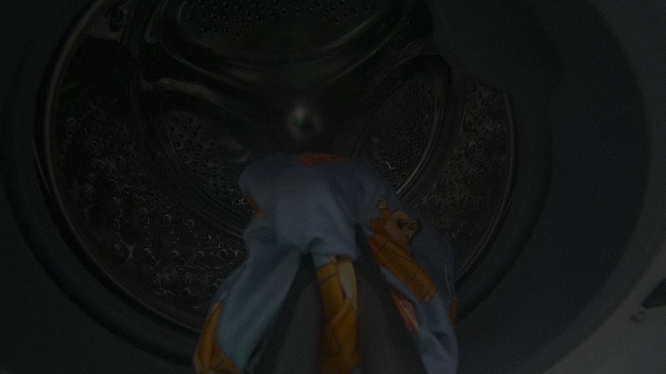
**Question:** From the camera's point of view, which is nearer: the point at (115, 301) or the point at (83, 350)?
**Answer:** the point at (83, 350)

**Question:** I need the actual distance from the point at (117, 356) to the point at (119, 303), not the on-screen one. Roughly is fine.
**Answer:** 4 cm

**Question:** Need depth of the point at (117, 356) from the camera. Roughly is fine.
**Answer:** 15 cm

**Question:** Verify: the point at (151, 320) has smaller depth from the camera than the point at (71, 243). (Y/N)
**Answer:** N

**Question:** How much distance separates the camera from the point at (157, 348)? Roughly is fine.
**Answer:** 17 cm

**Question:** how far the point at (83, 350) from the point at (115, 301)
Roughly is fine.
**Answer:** 4 cm

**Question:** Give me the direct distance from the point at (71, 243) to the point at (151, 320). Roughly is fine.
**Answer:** 7 cm

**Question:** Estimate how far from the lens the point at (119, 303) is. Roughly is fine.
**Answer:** 17 cm

